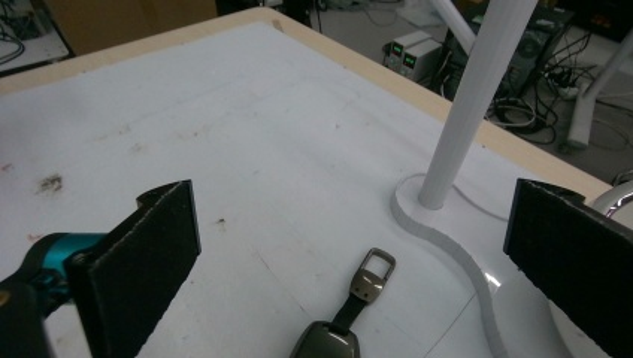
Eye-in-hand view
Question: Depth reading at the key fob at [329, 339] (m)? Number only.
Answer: 0.185

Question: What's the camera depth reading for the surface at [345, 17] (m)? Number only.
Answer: 2.198

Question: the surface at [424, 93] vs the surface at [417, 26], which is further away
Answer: surface at [417, 26]

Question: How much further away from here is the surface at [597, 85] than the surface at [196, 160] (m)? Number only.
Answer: 1.089

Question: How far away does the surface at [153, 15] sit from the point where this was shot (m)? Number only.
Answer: 1.492

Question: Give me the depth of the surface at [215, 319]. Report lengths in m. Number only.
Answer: 0.205

